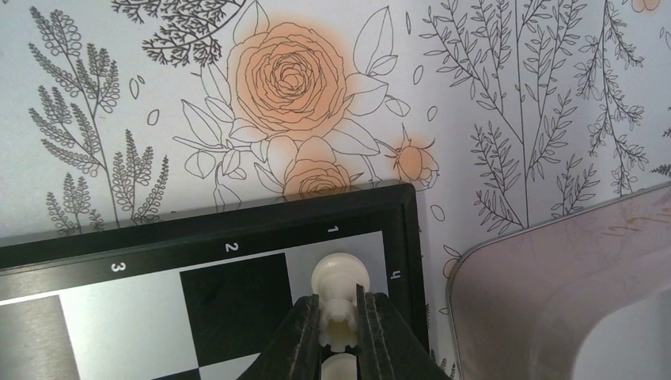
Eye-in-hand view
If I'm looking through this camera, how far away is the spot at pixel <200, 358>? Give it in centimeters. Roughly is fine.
11 centimeters
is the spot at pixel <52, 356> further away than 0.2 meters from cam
no
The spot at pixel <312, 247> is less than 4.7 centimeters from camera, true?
no
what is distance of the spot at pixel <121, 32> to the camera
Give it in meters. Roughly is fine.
0.10 meters
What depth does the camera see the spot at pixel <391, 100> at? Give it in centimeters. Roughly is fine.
13 centimeters
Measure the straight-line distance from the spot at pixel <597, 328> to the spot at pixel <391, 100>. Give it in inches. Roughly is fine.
4 inches
